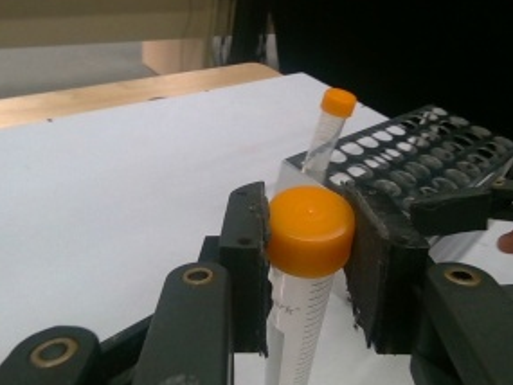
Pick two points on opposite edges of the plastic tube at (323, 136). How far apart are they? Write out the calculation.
Physical size ≈ 6.0 cm
Endpoints: (308, 175), (343, 90)
Size in pixels = √((343 − 308)² + (175 − 90)²) = 92 px
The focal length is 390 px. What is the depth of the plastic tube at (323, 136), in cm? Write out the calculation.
Distance = focal length × physical size / size in pixels = 390 × 6.0 / 92 = 25.4 cm
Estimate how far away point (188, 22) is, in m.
1.637
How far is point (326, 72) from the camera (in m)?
1.379
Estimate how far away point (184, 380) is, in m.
0.049
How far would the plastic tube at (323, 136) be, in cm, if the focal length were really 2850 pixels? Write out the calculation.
Distance = focal length × physical size / size in pixels = 2850 × 6.0 / 92 = 185.9 cm
